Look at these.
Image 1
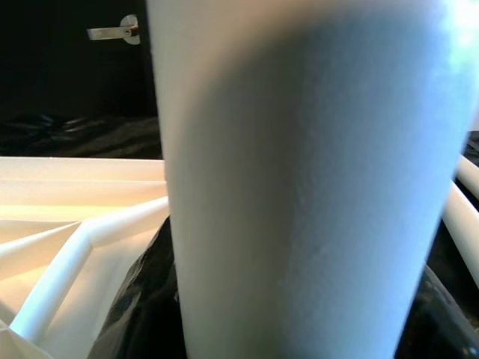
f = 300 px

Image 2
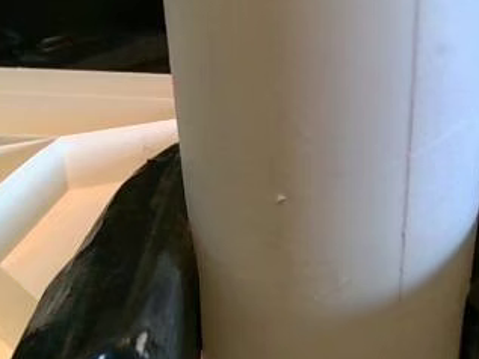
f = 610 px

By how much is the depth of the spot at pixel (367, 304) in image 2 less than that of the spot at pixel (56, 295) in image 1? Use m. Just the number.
0.154

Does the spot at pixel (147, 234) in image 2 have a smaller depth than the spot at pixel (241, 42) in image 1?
nope

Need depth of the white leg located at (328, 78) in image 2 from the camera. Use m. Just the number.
0.056

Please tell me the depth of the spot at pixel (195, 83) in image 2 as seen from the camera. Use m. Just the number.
0.064

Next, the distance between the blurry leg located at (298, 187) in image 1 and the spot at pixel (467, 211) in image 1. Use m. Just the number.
0.307

